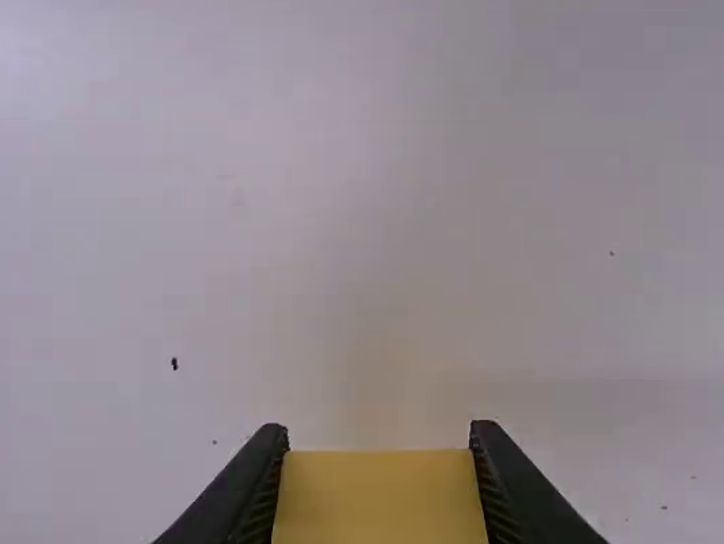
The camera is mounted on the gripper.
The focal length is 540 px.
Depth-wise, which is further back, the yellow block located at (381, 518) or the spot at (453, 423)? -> the spot at (453, 423)
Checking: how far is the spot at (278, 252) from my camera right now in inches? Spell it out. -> five inches
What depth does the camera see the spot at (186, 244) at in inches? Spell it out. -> five inches
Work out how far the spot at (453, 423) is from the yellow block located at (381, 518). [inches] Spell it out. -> two inches
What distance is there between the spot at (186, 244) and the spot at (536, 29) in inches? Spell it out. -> three inches
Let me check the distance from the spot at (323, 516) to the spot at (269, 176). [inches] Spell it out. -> three inches
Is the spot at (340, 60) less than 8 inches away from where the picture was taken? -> yep
